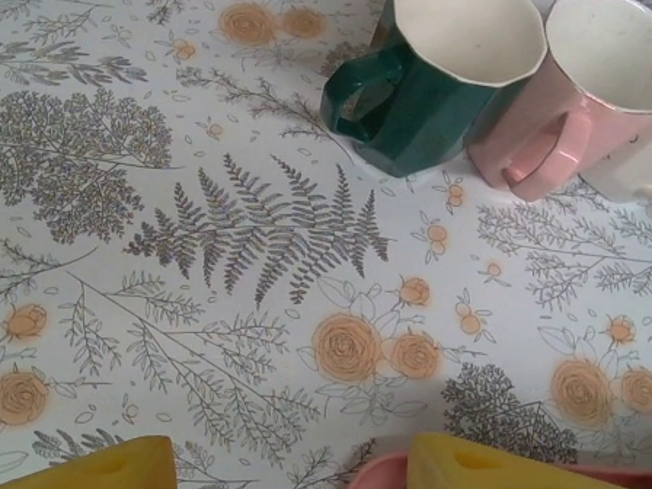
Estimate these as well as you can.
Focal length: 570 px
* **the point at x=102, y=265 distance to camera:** 31cm
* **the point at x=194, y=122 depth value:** 36cm
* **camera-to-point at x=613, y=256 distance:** 40cm
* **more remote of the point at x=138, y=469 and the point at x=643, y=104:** The point at x=643, y=104
